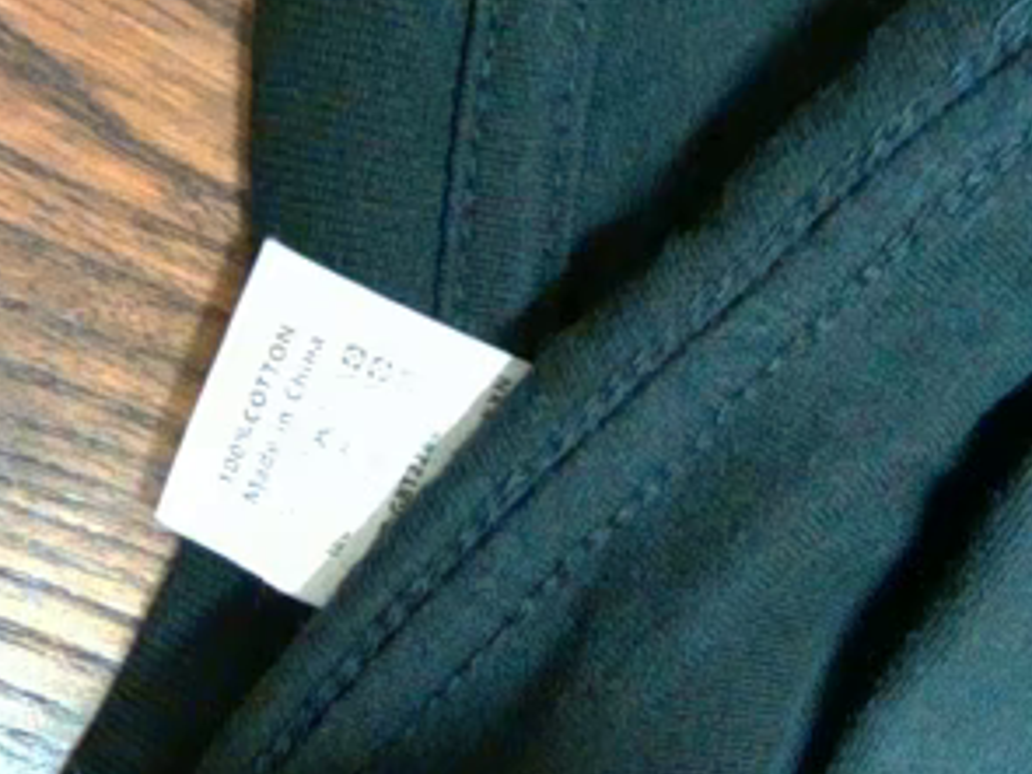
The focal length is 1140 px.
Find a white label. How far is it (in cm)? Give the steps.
Pixel: (330, 415)
Edge pixels: (261, 580), (394, 305)
Apparent size = √((394 − 261)² + (580 − 305)²) = 305 px
True size ≈ 2.7 cm
Distance from the camera = focal length × true size ÷ apparent size = 1140 × 2.7 ÷ 305 = 10.1 cm
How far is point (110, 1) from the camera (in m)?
0.090
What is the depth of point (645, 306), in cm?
10.0
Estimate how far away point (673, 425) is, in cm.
10.4
